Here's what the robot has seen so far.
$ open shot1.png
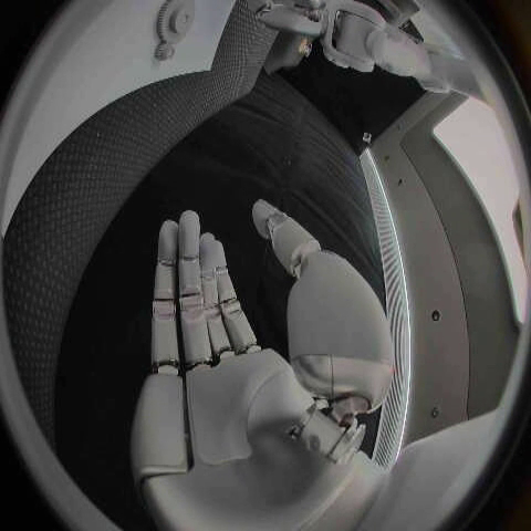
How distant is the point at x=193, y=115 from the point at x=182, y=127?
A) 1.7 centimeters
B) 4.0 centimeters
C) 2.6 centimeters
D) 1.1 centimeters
B) 4.0 centimeters
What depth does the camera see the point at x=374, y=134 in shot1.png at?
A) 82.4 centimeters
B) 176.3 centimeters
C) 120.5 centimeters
B) 176.3 centimeters
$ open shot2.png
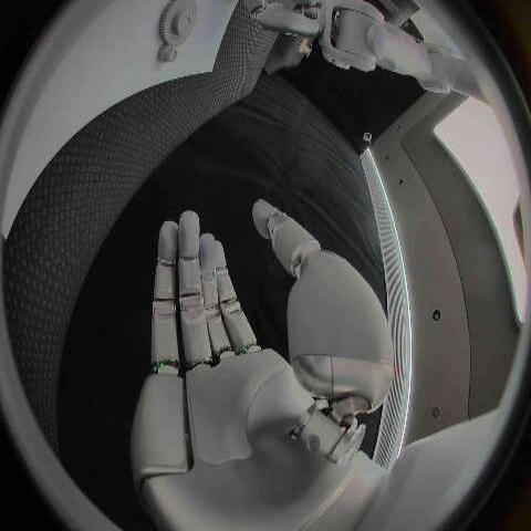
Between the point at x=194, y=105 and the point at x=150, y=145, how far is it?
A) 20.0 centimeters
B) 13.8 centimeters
B) 13.8 centimeters
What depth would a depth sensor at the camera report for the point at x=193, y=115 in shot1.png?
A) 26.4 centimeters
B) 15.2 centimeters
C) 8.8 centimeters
A) 26.4 centimeters
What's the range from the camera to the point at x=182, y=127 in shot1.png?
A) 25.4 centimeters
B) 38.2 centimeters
A) 25.4 centimeters
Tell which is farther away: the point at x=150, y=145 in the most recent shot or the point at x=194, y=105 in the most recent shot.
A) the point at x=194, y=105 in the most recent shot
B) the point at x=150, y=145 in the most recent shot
A) the point at x=194, y=105 in the most recent shot
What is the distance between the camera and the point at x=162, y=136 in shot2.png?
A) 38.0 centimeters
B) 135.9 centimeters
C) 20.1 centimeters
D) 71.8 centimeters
C) 20.1 centimeters
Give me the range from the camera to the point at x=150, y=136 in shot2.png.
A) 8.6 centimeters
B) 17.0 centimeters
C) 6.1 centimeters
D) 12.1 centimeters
B) 17.0 centimeters
